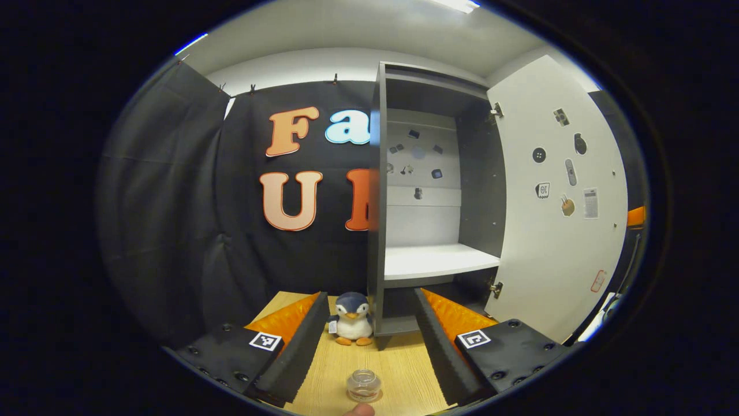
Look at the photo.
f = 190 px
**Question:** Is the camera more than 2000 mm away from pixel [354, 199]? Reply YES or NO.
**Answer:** NO

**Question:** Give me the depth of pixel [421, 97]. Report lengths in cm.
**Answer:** 50.2 cm

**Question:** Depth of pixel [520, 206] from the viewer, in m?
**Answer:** 0.356 m

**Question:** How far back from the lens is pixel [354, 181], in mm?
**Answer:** 799 mm

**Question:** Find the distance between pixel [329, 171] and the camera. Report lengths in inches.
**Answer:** 31.9 in

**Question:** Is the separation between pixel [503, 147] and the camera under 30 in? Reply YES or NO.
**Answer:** YES

